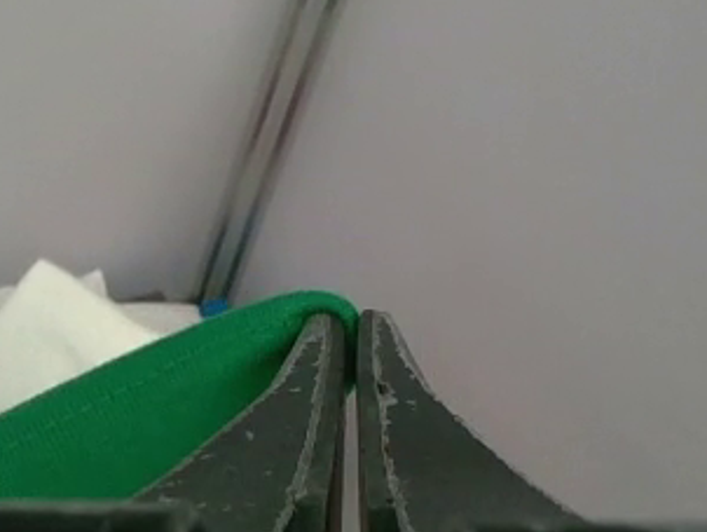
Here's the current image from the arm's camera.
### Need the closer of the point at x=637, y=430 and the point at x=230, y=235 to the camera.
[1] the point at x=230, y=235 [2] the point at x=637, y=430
[2] the point at x=637, y=430

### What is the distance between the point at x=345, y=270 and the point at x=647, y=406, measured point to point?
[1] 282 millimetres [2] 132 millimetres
[1] 282 millimetres

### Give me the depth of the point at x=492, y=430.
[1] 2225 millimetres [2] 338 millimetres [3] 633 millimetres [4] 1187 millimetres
[3] 633 millimetres

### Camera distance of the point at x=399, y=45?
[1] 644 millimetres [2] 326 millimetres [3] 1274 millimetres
[1] 644 millimetres

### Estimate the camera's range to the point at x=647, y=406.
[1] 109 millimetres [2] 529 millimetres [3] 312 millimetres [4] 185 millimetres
[2] 529 millimetres

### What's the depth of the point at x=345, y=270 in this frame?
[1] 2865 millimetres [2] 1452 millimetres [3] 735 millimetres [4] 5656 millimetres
[3] 735 millimetres

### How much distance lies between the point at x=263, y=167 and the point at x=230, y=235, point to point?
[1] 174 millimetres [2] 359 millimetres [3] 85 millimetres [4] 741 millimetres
[3] 85 millimetres

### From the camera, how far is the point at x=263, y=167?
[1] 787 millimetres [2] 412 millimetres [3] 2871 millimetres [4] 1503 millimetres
[1] 787 millimetres

